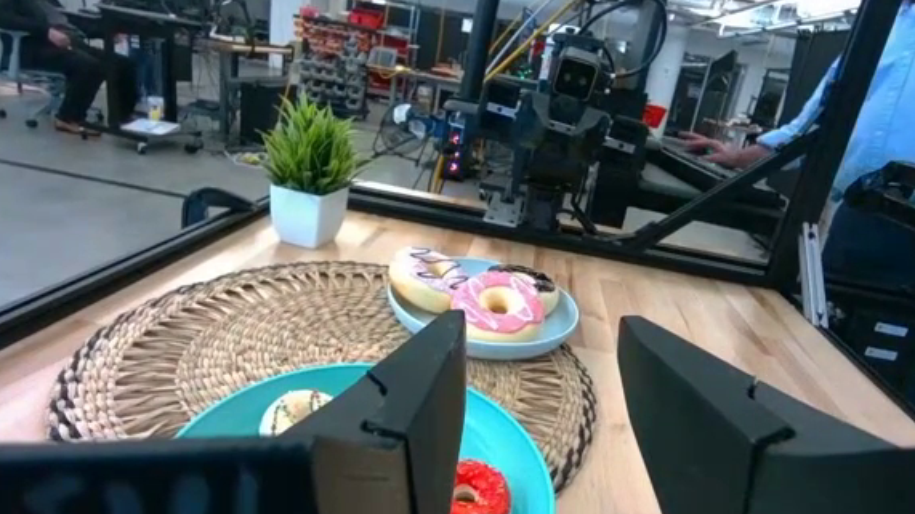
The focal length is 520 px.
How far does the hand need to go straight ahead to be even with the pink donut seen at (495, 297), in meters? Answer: 0.336 m
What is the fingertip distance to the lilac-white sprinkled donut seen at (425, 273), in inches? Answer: 16.5 in
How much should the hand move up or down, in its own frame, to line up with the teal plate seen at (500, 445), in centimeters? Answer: 17.3 cm down
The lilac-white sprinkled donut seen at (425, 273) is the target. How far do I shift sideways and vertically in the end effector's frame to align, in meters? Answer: 0.089 m to the left, then 0.147 m down
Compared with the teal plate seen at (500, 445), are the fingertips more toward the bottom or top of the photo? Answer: top
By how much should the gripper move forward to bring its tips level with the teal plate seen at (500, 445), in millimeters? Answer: 165 mm
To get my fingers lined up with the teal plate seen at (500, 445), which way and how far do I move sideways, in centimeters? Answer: 1.2 cm to the left
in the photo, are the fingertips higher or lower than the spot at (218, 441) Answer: higher
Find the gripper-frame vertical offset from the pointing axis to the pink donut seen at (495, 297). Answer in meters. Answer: 0.151 m down
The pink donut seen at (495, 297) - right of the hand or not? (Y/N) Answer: N
